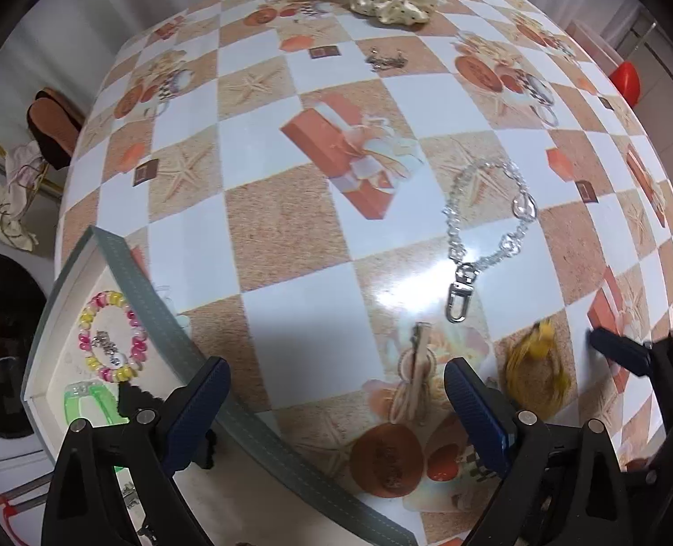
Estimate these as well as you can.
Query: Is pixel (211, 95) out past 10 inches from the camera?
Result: no
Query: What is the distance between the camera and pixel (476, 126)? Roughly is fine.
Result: 6 inches
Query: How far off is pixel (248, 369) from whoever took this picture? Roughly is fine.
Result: 5 inches
